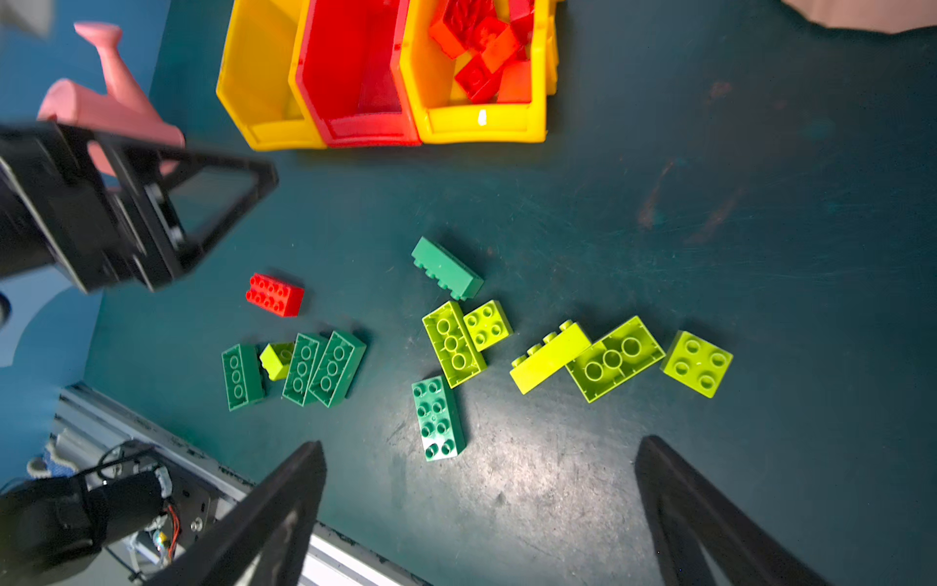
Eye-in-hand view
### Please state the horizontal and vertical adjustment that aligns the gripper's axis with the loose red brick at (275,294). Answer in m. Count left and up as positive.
0.22, -0.09

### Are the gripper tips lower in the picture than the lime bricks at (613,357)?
Yes

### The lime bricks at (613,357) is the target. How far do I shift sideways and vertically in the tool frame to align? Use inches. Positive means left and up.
-4, -3

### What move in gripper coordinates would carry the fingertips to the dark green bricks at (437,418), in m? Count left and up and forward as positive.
0.03, -0.14, 0.15

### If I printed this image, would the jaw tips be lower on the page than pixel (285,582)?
No

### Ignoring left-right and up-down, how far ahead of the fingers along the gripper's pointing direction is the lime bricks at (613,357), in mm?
143

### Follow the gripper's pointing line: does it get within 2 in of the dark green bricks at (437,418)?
No

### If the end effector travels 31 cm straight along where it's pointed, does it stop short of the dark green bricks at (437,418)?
No

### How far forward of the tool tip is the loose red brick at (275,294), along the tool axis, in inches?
11

